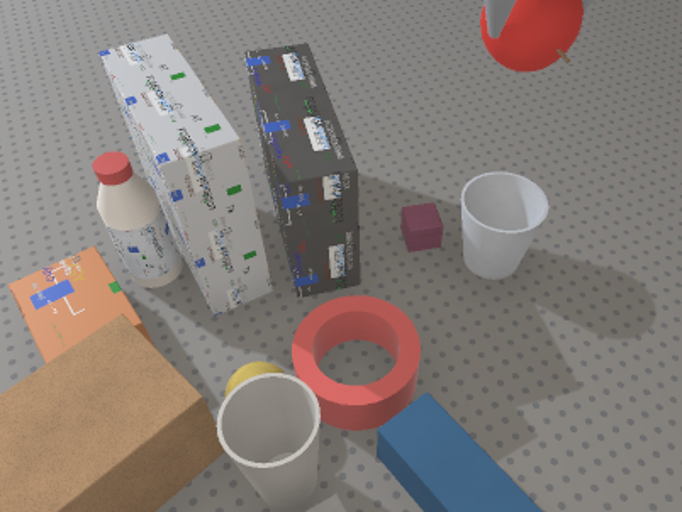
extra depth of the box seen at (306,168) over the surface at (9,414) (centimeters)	6.9
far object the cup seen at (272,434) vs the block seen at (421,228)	block
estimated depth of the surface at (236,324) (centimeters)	59.9
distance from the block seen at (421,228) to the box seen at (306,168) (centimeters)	16.7
